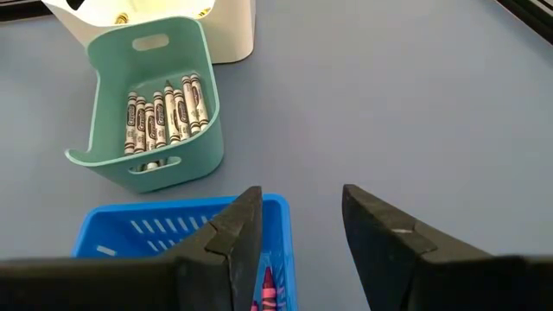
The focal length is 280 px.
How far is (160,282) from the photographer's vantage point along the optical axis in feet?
0.113

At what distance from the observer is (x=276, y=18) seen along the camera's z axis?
356mm

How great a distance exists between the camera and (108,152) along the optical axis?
0.725 feet

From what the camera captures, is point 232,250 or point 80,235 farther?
point 80,235

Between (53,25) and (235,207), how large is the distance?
469mm

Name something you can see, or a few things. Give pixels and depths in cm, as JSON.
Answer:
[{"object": "blue tray", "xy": [130, 233], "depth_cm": 16.9}]

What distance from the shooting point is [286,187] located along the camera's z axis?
21.9cm

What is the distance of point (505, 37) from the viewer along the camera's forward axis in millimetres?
303

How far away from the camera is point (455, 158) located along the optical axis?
0.222 m

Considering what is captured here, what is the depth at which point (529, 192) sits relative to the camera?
20.2 cm

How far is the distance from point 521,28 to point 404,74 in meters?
0.159

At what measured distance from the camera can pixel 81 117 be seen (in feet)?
0.916

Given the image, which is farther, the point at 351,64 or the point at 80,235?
the point at 351,64

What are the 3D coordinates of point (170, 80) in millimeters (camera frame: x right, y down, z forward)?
(-109, -77, 291)

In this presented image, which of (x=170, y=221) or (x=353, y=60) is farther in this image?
(x=353, y=60)

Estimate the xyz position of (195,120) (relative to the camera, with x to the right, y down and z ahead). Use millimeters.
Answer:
(-70, -30, 249)

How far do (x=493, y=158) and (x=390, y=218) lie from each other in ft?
0.667

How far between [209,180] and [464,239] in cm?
18.8
